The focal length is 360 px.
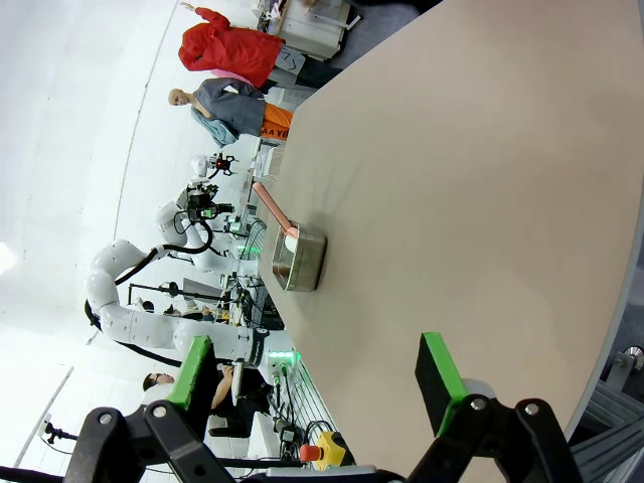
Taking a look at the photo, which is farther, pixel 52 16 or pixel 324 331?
pixel 52 16

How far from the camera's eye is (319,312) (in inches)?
24.56

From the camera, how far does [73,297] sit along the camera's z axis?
398.6cm

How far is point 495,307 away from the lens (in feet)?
0.85

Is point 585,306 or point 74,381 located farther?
point 74,381

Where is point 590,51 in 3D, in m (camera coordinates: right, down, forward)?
(0.197, -0.146, 0.188)

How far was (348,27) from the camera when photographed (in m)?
3.33

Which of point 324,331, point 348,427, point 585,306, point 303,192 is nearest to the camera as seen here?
point 585,306

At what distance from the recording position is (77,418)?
265.7 centimetres

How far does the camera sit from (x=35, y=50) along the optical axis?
122.30 inches

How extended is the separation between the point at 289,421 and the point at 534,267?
1.07 m

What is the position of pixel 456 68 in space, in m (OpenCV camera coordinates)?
(0.148, -0.200, 0.354)

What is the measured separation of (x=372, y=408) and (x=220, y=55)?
288.9cm

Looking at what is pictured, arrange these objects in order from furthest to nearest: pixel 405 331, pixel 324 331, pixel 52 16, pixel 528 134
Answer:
pixel 52 16 → pixel 324 331 → pixel 405 331 → pixel 528 134

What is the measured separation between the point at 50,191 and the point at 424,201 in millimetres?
4815

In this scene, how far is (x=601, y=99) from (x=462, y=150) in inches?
6.25

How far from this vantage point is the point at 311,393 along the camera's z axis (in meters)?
0.97

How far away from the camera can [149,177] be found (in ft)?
13.30

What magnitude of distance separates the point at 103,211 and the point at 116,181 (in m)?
0.41

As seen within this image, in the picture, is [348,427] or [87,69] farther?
[87,69]

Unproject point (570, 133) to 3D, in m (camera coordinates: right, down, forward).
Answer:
(0.176, -0.083, 0.210)

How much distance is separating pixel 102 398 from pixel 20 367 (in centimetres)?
112.4

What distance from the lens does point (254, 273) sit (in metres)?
2.25
